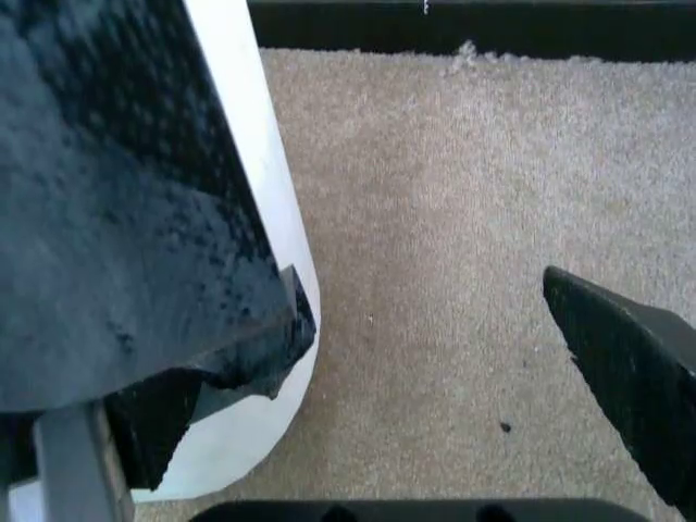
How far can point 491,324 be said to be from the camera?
0.291 m

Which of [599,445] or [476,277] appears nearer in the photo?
[599,445]

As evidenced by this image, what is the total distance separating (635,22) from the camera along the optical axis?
13.44 inches

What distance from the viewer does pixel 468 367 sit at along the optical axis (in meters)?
0.282

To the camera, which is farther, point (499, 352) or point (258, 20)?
point (258, 20)

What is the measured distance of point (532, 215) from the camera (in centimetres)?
32.0

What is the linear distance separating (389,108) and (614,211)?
228 mm

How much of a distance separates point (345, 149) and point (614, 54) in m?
0.289

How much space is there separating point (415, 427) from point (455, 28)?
0.318m

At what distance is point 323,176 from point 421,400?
0.197 meters

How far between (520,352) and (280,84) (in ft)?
1.149

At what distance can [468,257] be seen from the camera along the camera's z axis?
0.316m

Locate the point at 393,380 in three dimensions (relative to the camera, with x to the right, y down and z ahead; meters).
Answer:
(0.040, 0.071, 0.288)

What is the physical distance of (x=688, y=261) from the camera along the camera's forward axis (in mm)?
283

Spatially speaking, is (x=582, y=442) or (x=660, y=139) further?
(x=660, y=139)

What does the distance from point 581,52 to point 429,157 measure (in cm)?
18.4

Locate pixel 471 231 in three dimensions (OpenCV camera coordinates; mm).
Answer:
(118, -22, 325)

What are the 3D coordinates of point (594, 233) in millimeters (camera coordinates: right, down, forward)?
(219, -20, 304)

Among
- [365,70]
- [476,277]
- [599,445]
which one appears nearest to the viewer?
[599,445]

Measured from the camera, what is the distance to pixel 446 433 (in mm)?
267

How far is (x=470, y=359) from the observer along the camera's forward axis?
0.932 feet

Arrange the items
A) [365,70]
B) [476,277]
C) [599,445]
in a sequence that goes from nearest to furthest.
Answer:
[599,445] → [476,277] → [365,70]

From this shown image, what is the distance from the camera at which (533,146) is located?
0.345m
